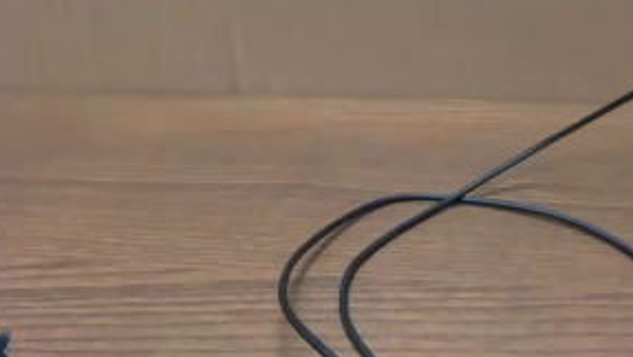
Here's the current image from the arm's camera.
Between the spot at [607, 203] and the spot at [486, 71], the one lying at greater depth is the spot at [486, 71].
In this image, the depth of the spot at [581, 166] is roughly 514 mm.
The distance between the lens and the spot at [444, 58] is 614 mm.
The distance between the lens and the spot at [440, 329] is 378 mm.
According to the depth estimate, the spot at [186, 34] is 643 mm from the camera.
